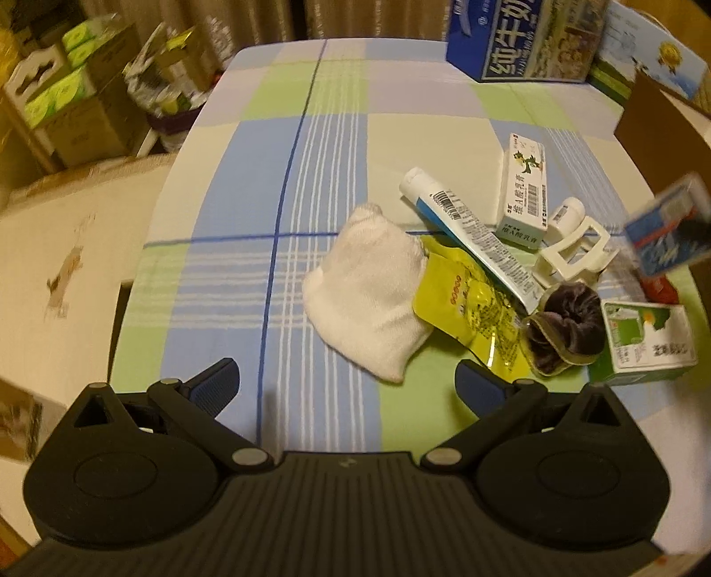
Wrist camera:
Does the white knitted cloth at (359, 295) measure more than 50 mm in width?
yep
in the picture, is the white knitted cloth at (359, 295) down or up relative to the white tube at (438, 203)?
down
